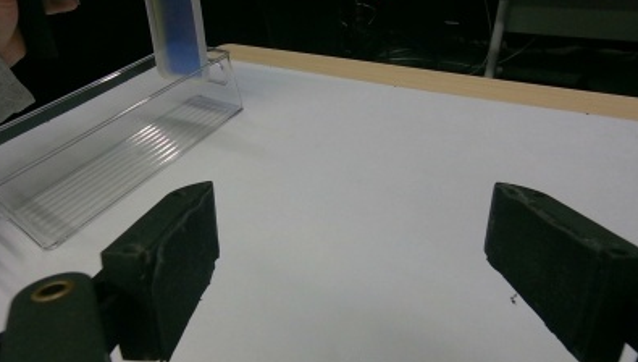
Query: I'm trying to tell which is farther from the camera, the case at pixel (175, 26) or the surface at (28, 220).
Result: the case at pixel (175, 26)
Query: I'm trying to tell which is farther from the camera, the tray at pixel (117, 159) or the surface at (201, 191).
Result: the tray at pixel (117, 159)
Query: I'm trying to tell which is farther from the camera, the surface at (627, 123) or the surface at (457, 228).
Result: the surface at (627, 123)
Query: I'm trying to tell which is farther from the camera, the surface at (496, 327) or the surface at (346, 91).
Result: the surface at (346, 91)
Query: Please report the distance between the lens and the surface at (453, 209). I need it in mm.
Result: 278 mm
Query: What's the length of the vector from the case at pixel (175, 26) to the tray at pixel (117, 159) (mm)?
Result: 161 mm
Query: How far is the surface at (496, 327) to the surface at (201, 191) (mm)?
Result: 197 mm
